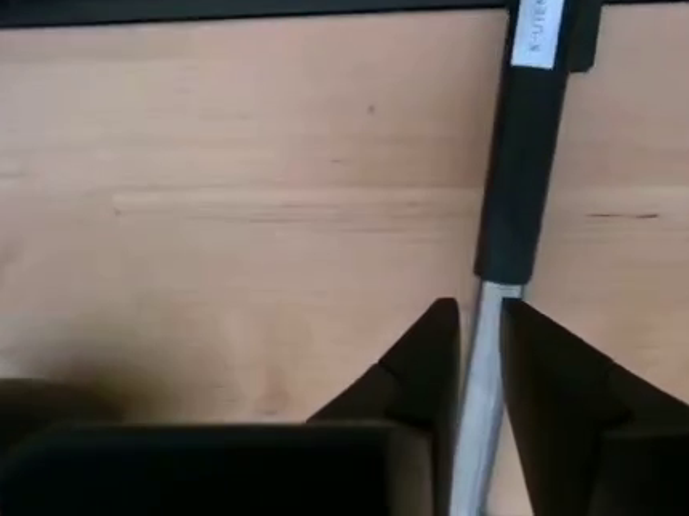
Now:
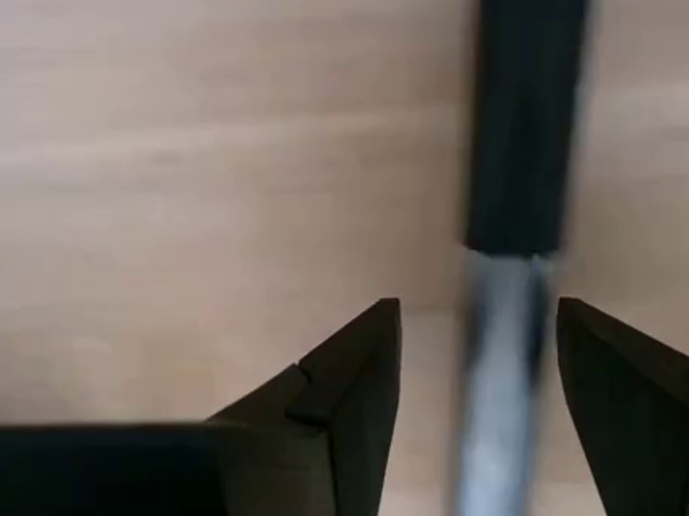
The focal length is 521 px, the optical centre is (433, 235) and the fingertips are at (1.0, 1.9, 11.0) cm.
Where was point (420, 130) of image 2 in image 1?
[450, 202]
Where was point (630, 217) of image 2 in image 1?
[568, 261]
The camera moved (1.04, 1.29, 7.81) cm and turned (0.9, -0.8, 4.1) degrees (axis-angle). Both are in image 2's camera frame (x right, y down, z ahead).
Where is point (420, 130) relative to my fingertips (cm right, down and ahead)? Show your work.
In image 1: (450, 202)
Lens distortion: small
Corrected for the turn = (450, 202) rotated by (-0.9, 0.8, -4.1) degrees = (455, 209)
Disparity in y = 209 - 130 = 79 px
Pixels from centre = 209 - 235 = -26 px
Depth = (focal length × move down - pixels from centre × move ahead) / disparity = (521 × 1.29 - (-26) × 7.81) / 79 = (672.09 - (-203.06)) / 79 = 875.15 / 79 = 11.1 cm
Right of the camera = (x - centre x) × depth / focal length = (420 - 433) × 11.1 / 521 = -0.3 cm
Down from the camera = (y - centre y) × depth / focal length = (130 - 235) × 11.1 / 521 = -2.2 cm
From the fingertips = (right, down, depth) - fingertips = (-0.3, -2.2, 11.1) - (1.0, 1.9, 11.0) = (-1.3, -4.1, 0.1) cm
Would closing now pinch that exact spot? no
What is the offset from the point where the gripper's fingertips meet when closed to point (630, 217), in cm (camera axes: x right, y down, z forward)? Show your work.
In image 1: (568, 261)
Lens distortion: small
Corrected for the turn = (568, 261) rotated by (-0.9, 0.8, -4.1) degrees = (578, 259)
Disparity in x = 578 - 630 = -52 px
Pixels from centre = 578 - 433 = 145 px
Depth = (focal length × move right - pixels from centre × move ahead) / disparity = (521 × 1.04 - 145 × 7.81) / (-52) = (541.84 - 1132.45) / (-52) = -590.61 / (-52) = 11.4 cm
Right of the camera = (x - centre x) × depth / focal length = (630 - 433) × 11.4 / 521 = 4.3 cm
Down from the camera = (y - centre y) × depth / focal length = (217 - 235) × 11.4 / 521 = -0.4 cm
From the fingertips = (right, down, depth) - fingertips = (4.3, -0.4, 11.4) - (1.0, 1.9, 11.0) = (3.3, -2.3, 0.4) cm
Would closing now pinch that exact spot? no
